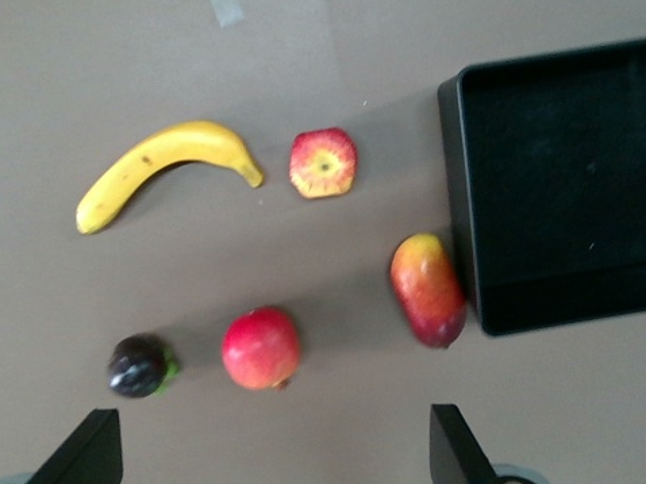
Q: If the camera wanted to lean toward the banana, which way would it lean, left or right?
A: Left.
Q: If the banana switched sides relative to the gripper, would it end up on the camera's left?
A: No.
